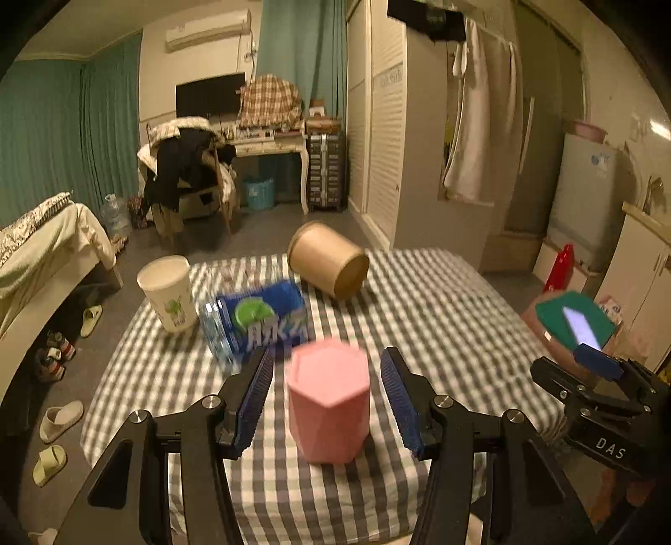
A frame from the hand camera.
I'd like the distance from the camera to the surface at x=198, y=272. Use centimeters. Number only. 41
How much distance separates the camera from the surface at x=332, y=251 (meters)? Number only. 0.32
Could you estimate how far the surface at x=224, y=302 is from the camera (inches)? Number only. 10
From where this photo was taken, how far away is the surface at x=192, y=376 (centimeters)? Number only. 24
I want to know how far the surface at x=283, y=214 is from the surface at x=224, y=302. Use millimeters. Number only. 2091
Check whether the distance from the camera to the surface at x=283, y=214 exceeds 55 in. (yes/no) Yes
